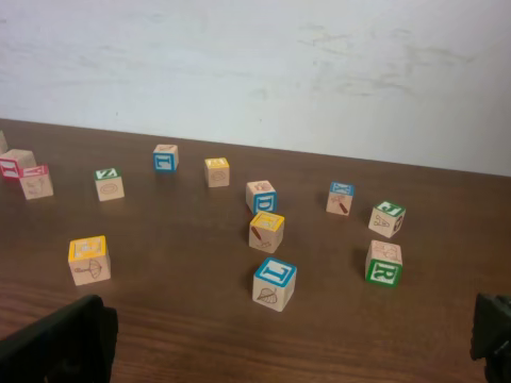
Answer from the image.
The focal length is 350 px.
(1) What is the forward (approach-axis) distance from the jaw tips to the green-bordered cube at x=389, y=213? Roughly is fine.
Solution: 298 millimetres
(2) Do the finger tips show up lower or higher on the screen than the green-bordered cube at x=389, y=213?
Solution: Lower
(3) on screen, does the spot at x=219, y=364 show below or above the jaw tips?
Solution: Below
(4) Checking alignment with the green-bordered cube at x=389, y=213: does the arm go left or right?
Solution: Right
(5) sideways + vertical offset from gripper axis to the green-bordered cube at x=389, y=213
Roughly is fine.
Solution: 135 millimetres right / 128 millimetres down
